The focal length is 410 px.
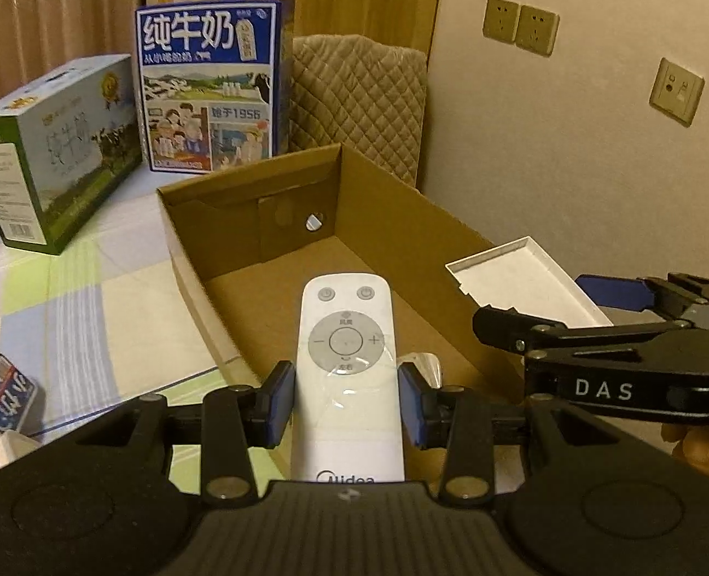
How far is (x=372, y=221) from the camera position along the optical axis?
1.471ft

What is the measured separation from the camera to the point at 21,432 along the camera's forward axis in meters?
0.26

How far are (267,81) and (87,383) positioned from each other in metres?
0.44

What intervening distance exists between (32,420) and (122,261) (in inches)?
9.35

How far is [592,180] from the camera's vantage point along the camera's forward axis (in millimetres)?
652

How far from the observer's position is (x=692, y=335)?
0.392 feet

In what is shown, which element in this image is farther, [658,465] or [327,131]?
[327,131]

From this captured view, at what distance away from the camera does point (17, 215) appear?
39.5 cm

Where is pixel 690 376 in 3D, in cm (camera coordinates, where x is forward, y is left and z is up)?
(9.2, -10.3, -2.8)

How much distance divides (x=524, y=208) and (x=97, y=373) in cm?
81.2

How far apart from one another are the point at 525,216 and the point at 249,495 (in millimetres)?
865

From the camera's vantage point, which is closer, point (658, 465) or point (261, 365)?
point (658, 465)

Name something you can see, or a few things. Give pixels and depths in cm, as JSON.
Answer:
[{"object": "cardboard box", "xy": [206, 251], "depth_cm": 41.6}]

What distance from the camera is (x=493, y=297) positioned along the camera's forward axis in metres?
0.22

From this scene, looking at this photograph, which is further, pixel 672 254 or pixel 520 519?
pixel 672 254

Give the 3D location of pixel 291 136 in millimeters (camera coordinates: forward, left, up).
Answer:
(697, 114, 273)

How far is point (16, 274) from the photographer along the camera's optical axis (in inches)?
15.92

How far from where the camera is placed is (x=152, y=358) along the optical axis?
361mm
